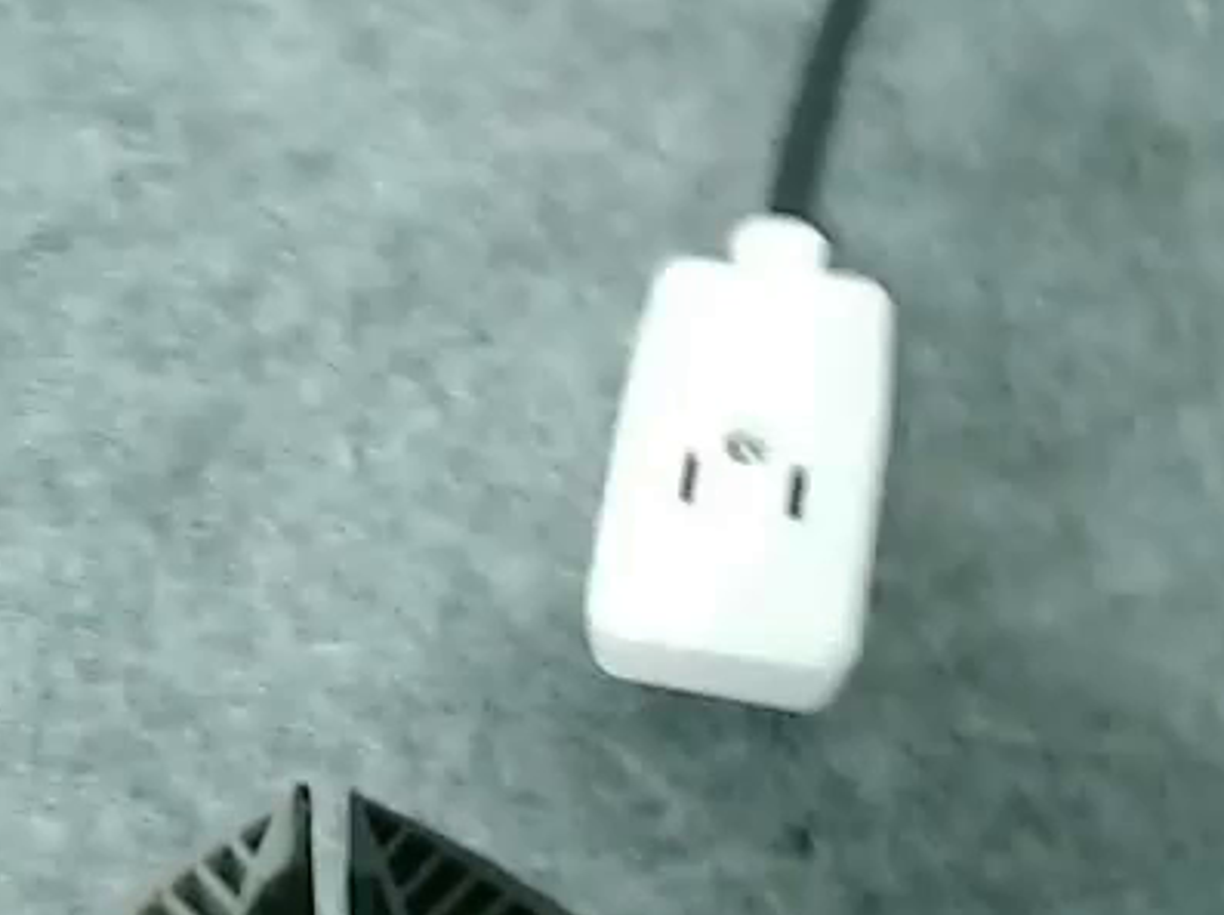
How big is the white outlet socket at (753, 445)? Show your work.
Real size ≈ 5.8 cm
Endpoints: (711, 694), (792, 223)
Size in pixels = √((792 − 711)² + (694 − 223)²) = 478 px
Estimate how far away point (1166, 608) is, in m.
0.165
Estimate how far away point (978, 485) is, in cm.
17.1
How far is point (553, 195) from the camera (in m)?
0.187
